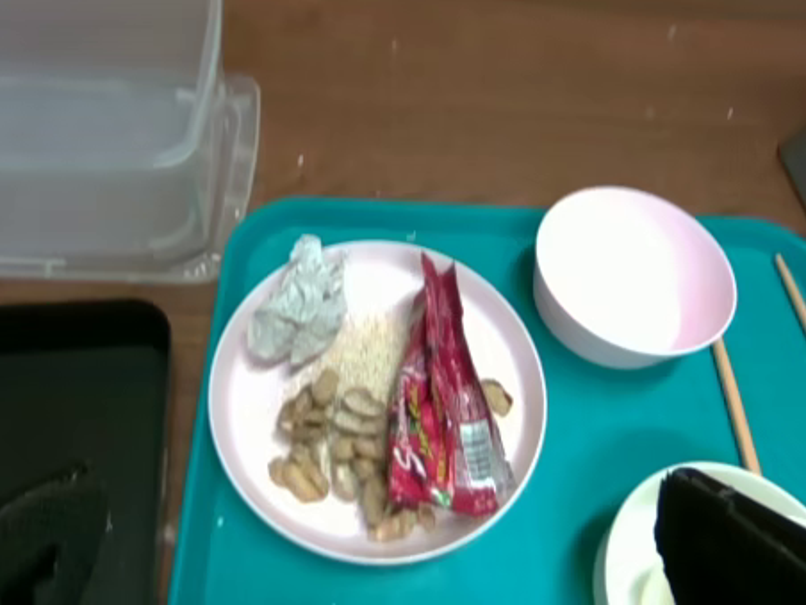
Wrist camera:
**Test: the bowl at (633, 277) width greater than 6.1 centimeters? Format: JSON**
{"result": true}

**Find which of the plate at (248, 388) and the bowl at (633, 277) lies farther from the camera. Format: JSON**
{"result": "bowl"}

